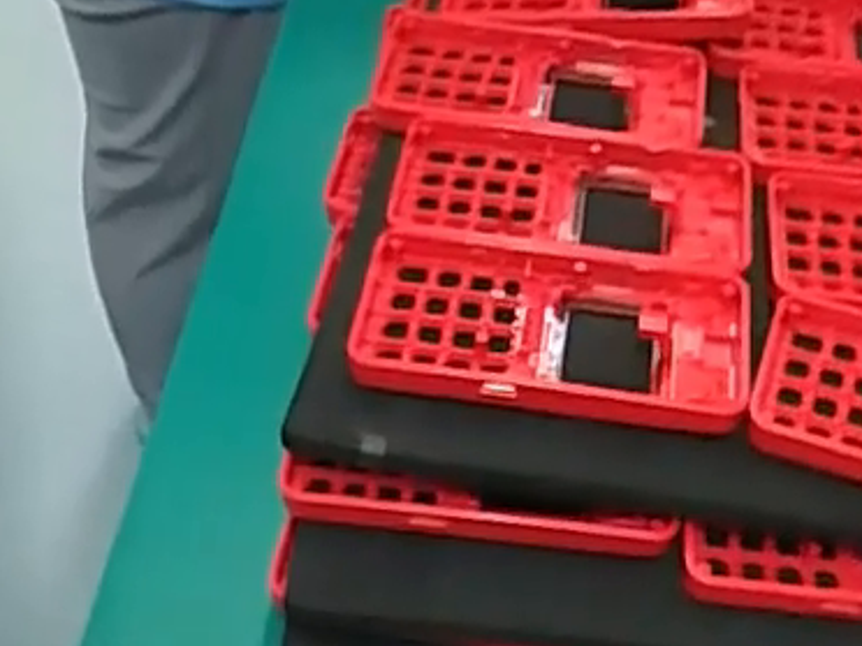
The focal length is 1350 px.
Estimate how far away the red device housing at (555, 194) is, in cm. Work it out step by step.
Opposite edges: (393, 173), (750, 220)
Actual size ≈ 12.6 cm
Size in pixels = √((750 - 393)² + (220 - 173)²) = 360 px
Depth = focal length · actual size / size in pixels = 1350 · 12.6 / 360 = 47.2 cm
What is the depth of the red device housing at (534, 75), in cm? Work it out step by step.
Opposite edges: (377, 58), (705, 98)
Actual size ≈ 12.6 cm
Size in pixels = √((705 - 377)² + (98 - 58)²) = 330 px
Depth = focal length · actual size / size in pixels = 1350 · 12.6 / 330 = 51.5 cm
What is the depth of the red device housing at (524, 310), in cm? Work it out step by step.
Opposite edges: (354, 307), (749, 360)
Actual size ≈ 12.7 cm
Size in pixels = √((749 - 354)² + (360 - 307)²) = 399 px
Depth = focal length · actual size / size in pixels = 1350 · 12.7 / 399 = 43.0 cm
